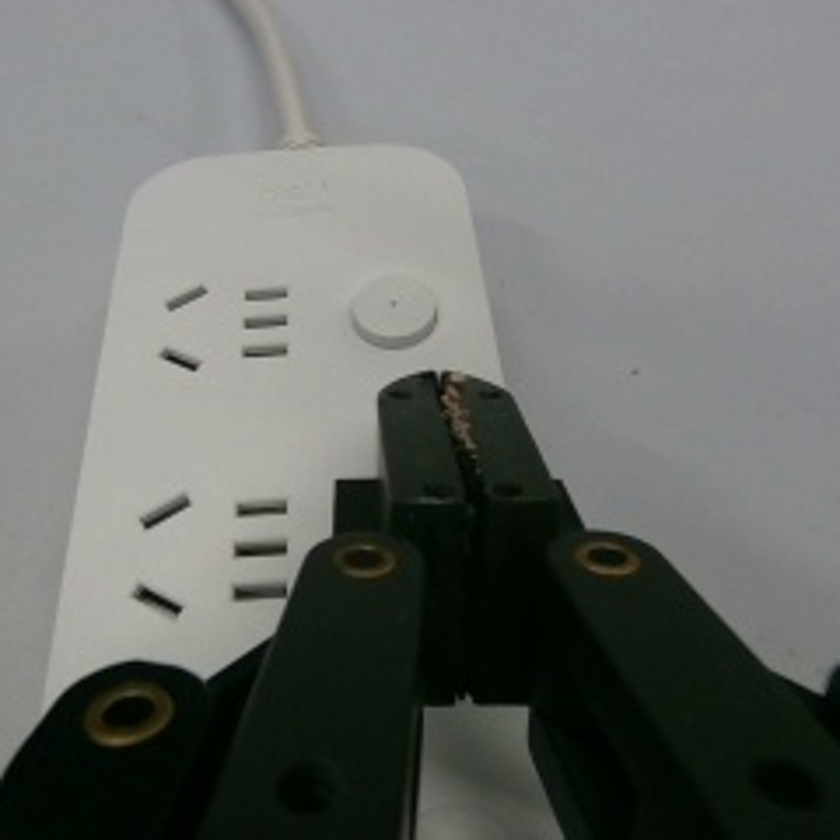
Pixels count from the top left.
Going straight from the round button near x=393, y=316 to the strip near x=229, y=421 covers 3 cm.
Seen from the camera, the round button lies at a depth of 13 cm.
